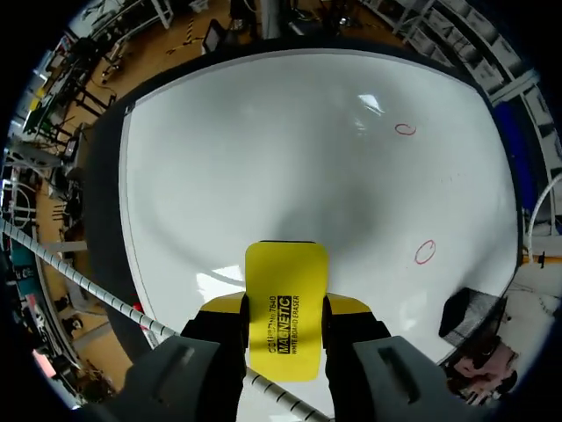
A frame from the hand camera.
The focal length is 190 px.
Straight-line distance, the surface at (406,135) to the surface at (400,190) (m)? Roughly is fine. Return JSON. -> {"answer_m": 0.08}
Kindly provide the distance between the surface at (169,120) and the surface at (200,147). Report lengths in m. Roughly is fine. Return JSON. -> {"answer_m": 0.07}
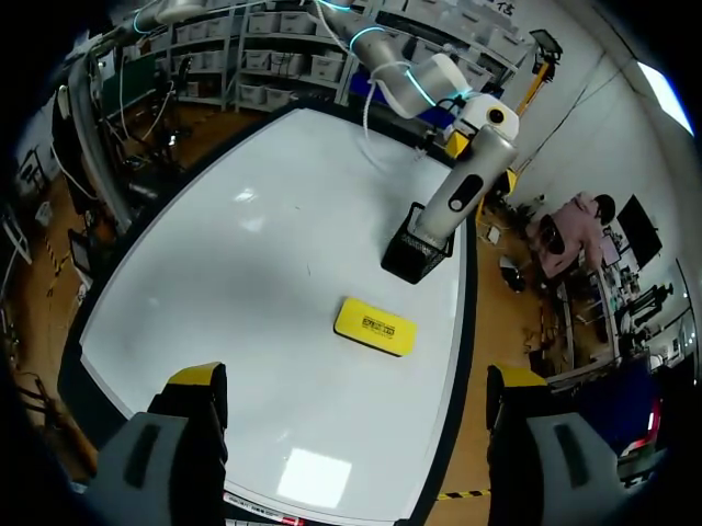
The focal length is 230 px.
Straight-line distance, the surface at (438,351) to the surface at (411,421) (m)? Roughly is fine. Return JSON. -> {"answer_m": 0.12}
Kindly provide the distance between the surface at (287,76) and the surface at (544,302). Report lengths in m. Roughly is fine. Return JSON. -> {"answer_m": 3.26}
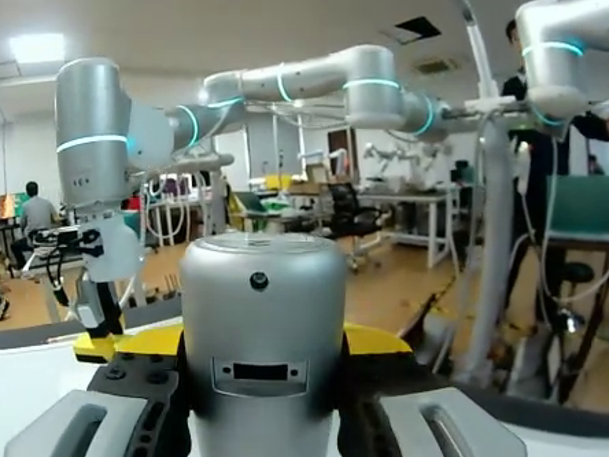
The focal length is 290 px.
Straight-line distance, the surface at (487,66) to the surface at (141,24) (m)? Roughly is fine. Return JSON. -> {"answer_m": 2.84}
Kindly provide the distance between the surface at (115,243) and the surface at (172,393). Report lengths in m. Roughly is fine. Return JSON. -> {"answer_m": 0.30}
